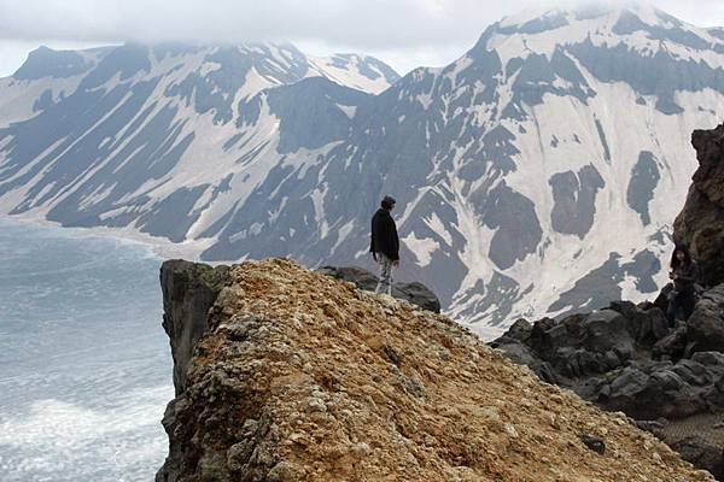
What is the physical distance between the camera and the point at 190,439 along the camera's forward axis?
12930mm

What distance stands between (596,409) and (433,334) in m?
5.64

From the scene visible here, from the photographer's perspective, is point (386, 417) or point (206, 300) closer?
point (386, 417)

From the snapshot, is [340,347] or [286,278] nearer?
[340,347]

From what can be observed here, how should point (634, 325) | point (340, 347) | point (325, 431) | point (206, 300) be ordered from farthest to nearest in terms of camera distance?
point (634, 325), point (206, 300), point (340, 347), point (325, 431)

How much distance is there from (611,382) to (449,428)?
1860 cm

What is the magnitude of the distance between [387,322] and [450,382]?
2404mm

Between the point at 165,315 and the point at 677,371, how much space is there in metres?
22.7

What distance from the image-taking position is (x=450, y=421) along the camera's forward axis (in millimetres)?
14195

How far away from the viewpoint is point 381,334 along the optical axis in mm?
17281

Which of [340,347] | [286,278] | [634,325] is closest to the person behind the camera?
[340,347]

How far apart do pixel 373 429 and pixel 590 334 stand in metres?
27.2

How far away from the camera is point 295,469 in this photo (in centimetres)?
1045

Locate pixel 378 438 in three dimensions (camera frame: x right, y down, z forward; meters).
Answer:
(0.24, 2.88, 11.66)

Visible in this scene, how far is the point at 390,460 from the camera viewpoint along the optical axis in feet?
36.8

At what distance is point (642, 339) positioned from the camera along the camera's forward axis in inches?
1494

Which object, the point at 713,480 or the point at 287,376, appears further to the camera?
the point at 713,480

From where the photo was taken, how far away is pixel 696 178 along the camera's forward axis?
58438mm

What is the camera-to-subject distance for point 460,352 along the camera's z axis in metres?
20.2

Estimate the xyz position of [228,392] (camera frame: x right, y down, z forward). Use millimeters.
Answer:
(-2064, 2345, 12367)

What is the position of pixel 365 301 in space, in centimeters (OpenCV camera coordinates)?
(7, 147, 1931)

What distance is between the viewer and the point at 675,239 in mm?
58938

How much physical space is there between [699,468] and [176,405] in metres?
14.3
